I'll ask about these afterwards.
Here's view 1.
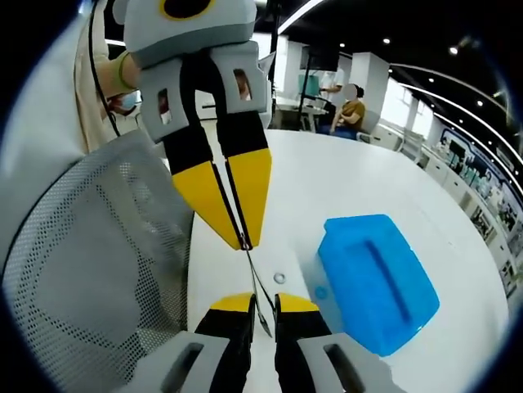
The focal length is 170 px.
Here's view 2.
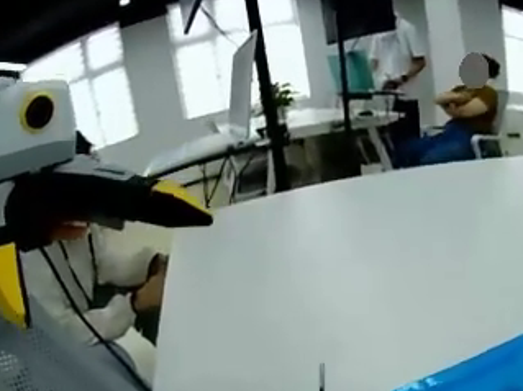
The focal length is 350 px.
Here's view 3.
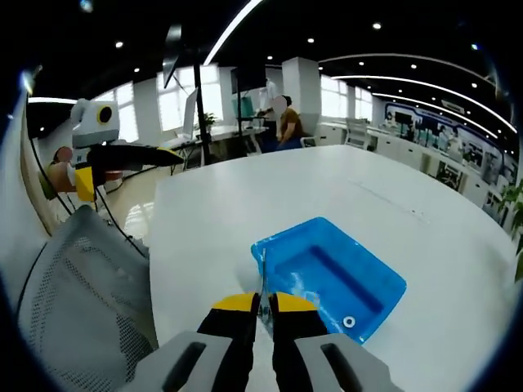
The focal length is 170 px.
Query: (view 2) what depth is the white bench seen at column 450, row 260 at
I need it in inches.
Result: Roughly 13.9 in.
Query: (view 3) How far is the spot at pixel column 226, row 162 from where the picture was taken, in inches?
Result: The depth is 28.1 in.
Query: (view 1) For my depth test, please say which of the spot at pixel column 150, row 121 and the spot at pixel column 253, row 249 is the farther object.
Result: The more distant is the spot at pixel column 253, row 249.
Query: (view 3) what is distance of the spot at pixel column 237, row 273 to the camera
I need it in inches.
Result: That's 9.2 in.
